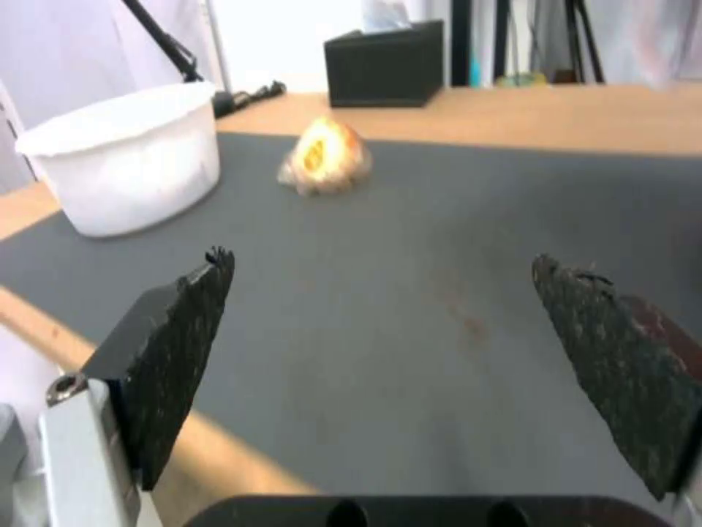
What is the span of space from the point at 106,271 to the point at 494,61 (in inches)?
50.97

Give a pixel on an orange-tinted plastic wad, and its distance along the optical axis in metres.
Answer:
(325, 157), 0.411 metres

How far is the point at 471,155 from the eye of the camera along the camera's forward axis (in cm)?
45.2

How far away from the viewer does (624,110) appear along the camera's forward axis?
1.579 ft

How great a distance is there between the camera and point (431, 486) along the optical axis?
17.8cm

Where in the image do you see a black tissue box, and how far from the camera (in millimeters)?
(385, 54), 634 millimeters

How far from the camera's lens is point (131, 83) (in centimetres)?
109.9

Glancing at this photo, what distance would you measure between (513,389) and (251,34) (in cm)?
92.9

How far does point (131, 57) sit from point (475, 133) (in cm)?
108.6

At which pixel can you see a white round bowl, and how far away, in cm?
(128, 157), 38.4 cm

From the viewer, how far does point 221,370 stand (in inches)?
10.17

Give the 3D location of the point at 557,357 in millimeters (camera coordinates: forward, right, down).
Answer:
(218, 127, 44)

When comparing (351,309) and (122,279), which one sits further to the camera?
(122,279)

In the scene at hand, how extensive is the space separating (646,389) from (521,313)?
0.591 feet

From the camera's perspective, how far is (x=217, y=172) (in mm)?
494

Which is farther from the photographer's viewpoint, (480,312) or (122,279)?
(122,279)

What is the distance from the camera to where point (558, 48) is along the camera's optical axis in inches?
92.75

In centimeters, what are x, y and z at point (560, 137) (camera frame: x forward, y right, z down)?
(45.0, 26.6, -11.9)

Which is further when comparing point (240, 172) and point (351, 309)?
point (240, 172)

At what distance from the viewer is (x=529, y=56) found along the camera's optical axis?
1.616 metres
